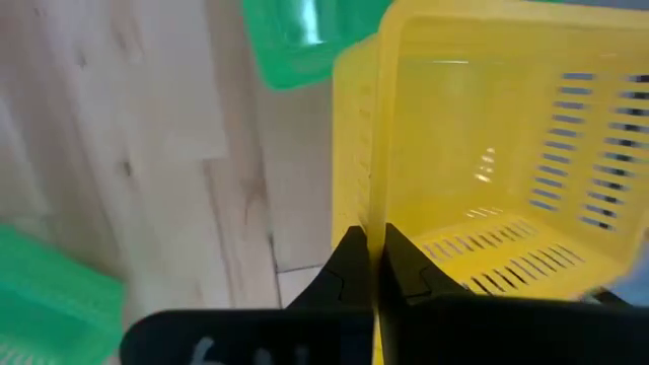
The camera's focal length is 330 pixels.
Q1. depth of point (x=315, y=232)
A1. 249 millimeters

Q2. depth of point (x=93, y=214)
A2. 244 millimeters

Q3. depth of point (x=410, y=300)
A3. 60 millimeters

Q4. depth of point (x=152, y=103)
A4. 227 millimeters

